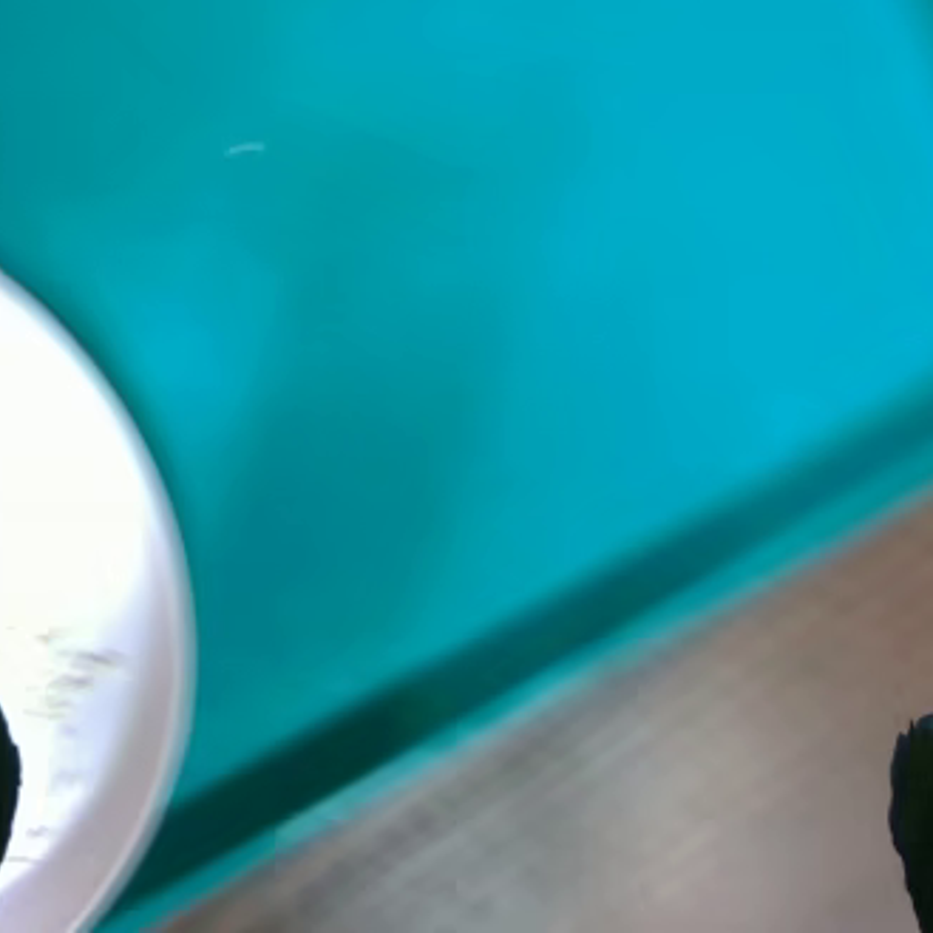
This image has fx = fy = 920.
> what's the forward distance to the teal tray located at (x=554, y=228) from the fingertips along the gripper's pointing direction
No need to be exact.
approximately 13 cm
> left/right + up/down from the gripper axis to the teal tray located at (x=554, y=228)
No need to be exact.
2 cm right, then 2 cm up
